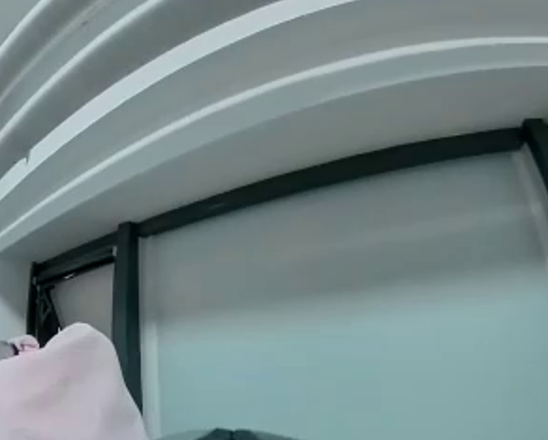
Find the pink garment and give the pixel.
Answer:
(36, 405)

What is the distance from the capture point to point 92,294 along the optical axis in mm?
1347

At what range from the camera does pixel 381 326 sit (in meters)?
0.87

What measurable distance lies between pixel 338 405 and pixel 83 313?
4.700 feet

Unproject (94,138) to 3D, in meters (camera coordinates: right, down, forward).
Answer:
(-0.710, -0.365, 1.034)

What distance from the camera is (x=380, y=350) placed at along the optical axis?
33.18 inches

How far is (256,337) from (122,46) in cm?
105.4

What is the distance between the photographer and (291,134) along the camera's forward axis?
35.97 inches

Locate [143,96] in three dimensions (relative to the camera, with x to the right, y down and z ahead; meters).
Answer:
(-0.442, -0.453, 0.936)

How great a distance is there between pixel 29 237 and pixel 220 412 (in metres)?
1.32

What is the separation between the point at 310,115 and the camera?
2.783ft

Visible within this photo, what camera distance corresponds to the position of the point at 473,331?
2.547ft

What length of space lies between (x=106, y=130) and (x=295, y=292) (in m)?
0.97

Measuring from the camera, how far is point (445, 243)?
2.998 feet

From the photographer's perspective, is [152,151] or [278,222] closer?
[152,151]

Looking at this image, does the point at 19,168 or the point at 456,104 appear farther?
the point at 19,168

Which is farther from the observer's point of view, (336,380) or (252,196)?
(252,196)

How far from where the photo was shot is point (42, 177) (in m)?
1.14
